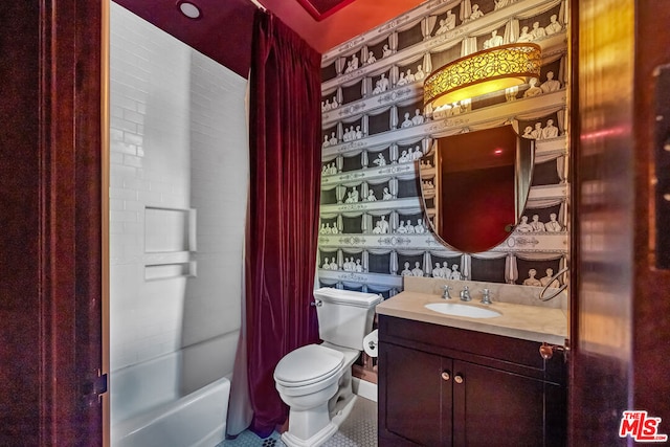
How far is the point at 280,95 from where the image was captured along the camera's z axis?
5.94 ft

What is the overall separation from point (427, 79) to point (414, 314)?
1.39 meters

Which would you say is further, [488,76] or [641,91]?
[488,76]

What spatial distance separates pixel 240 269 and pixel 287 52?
174 centimetres

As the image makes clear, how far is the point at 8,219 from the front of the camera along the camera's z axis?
419 mm

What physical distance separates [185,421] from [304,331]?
32.9 inches

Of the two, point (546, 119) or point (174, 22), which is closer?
point (546, 119)

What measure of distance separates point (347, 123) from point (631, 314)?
2.04 m

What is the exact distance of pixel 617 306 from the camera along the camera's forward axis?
323 millimetres

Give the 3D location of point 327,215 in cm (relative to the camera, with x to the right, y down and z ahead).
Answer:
(-7, -7, 221)

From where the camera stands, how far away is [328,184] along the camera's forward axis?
2.21 m

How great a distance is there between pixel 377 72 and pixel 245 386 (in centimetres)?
235

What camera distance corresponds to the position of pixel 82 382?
18.2 inches

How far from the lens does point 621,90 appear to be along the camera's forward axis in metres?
0.31

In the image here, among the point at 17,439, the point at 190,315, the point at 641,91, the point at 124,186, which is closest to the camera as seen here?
the point at 641,91

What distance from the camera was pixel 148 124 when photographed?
1.71m

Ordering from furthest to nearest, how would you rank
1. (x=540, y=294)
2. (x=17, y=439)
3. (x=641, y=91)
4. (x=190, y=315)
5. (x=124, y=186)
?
(x=190, y=315), (x=124, y=186), (x=540, y=294), (x=17, y=439), (x=641, y=91)

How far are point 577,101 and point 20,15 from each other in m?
0.96

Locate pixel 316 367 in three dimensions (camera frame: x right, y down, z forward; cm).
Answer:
(-10, 81, 146)

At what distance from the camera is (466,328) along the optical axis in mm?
1149

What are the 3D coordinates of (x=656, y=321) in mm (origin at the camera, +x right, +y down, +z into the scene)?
(349, 107, 281)

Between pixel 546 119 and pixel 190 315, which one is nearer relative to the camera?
pixel 546 119

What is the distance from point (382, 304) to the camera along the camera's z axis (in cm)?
143
